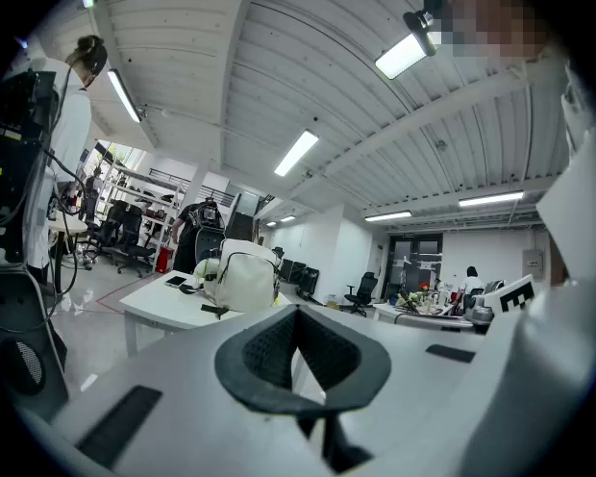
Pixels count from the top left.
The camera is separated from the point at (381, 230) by 15.2 ft.
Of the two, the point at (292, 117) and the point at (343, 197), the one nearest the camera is the point at (292, 117).
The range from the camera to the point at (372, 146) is 5.5 ft.
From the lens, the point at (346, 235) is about 12.5 ft away.
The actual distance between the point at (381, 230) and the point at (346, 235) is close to 5.8 ft.
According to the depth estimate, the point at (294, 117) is 5.5 ft from the camera.
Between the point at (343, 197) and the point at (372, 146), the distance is 6.4 ft.
